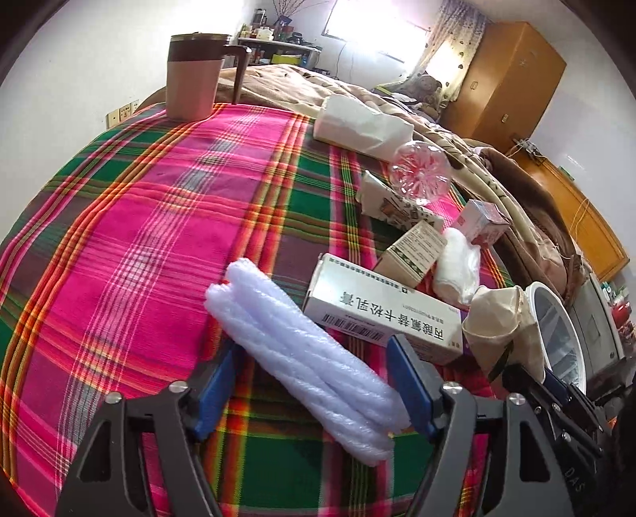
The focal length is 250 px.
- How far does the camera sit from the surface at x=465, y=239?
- approximately 0.220 m
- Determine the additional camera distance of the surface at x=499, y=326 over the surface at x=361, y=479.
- approximately 0.021 m
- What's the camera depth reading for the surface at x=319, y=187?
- approximately 0.225 m
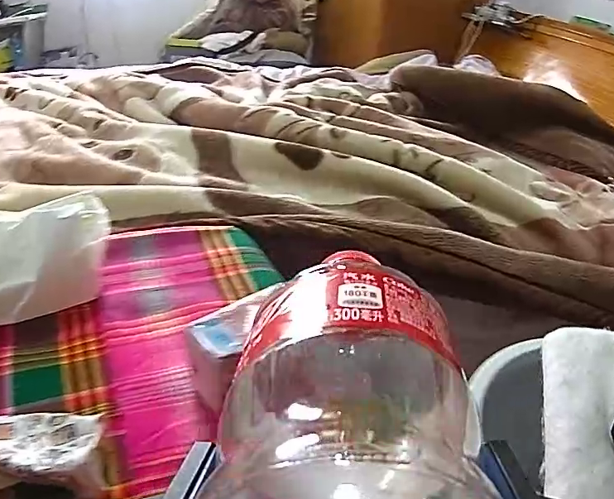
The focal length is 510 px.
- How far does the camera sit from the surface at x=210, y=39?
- approximately 2.284 m
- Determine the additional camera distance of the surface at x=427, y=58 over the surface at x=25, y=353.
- approximately 1.499 m
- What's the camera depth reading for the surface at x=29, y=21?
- approximately 1.851 m
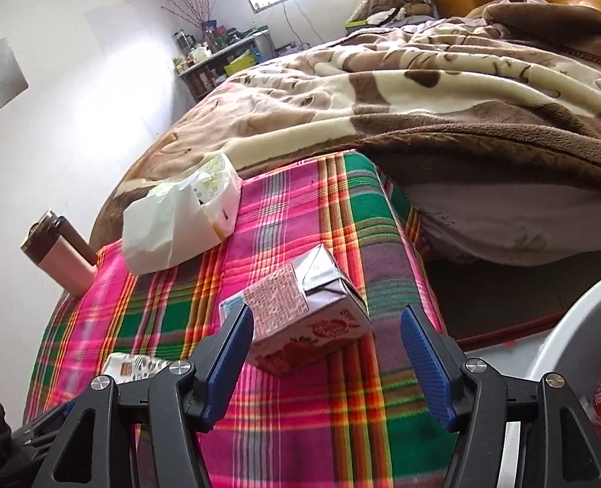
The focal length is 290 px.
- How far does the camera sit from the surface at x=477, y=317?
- approximately 0.359 m
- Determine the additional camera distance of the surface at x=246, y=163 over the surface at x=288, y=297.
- approximately 0.385 m
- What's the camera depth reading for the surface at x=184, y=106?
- approximately 1.985 m
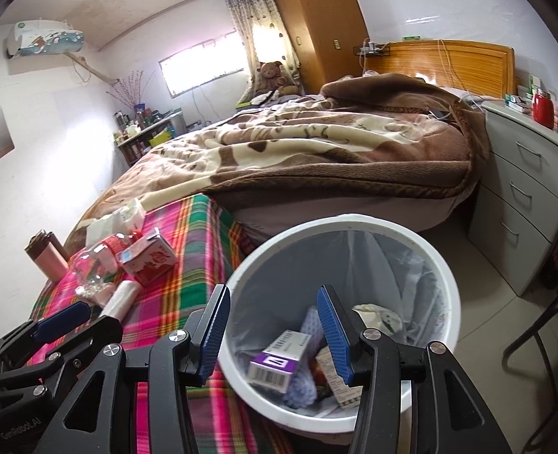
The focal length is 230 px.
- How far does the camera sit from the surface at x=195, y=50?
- approximately 1.913 m
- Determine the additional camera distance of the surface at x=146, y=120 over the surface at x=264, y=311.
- approximately 1.854 m
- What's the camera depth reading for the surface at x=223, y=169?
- approximately 0.712 m
